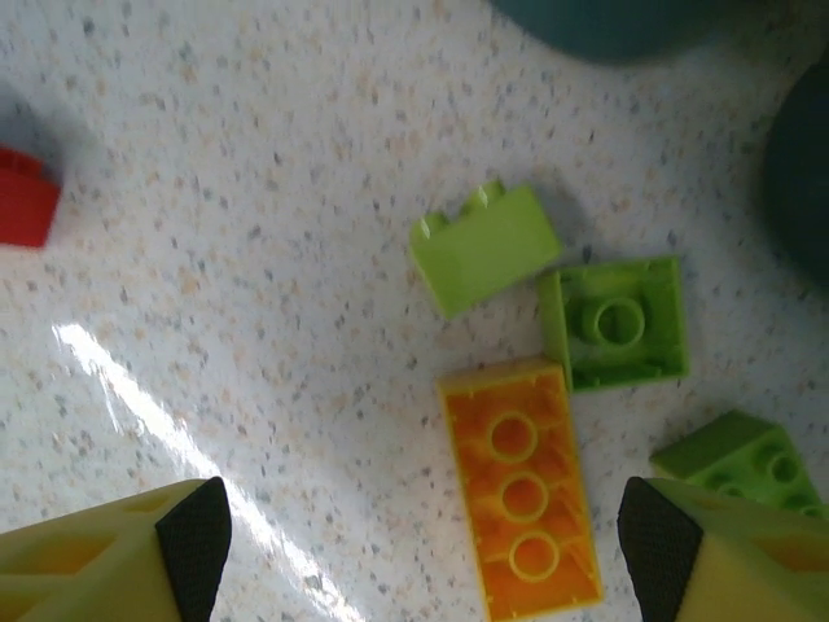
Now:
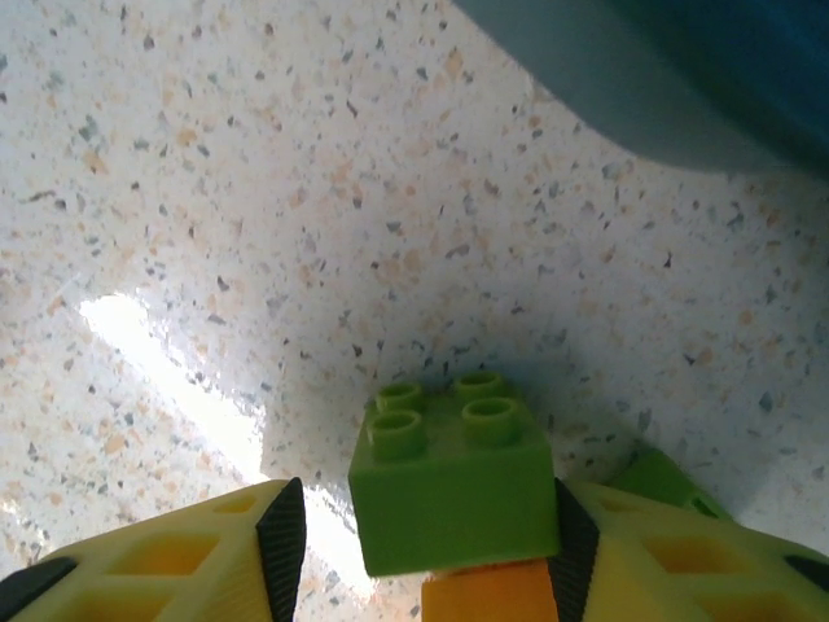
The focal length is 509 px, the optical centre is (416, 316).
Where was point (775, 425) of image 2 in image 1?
[680, 255]
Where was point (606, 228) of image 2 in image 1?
[547, 114]
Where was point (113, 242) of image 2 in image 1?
[198, 130]
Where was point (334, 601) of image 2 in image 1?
[360, 415]
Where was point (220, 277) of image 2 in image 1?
[276, 154]
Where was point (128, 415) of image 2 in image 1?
[201, 262]
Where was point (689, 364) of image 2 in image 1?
[614, 210]
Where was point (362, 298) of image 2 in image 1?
[379, 167]
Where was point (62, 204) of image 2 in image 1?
[162, 103]
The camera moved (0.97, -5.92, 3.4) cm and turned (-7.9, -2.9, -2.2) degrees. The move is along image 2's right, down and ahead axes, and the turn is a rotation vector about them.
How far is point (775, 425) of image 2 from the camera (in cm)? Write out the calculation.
In image 1: (680, 255)
Lens distortion: small
Corrected for the turn = (680, 255) rotated by (7.9, 2.9, 2.2) degrees = (725, 191)
Shift in y = 191 - 425 = -234 px
Pixels from centre = 191 - 316 = -125 px
Depth = (focal length · move down - pixels from centre · move ahead) / shift = (509 · (-5.92) - (-125) · 3.4) / (-234) = (-3013.28 - (-425)) / (-234) = -2588.28 / (-234) = 11.1 cm
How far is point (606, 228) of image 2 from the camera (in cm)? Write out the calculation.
In image 1: (547, 114)
Lens distortion: small
Corrected for the turn = (547, 114) rotated by (7.9, 2.9, 2.2) degrees = (595, 30)
Shift in y = 30 - 228 = -198 px
Pixels from centre = 30 - 316 = -286 px
Depth = (focal length · move down - pixels from centre · move ahead) / shift = (509 · (-5.92) - (-286) · 3.4) / (-198) = (-3013.28 - (-972.4)) / (-198) = -2040.88 / (-198) = 10.3 cm
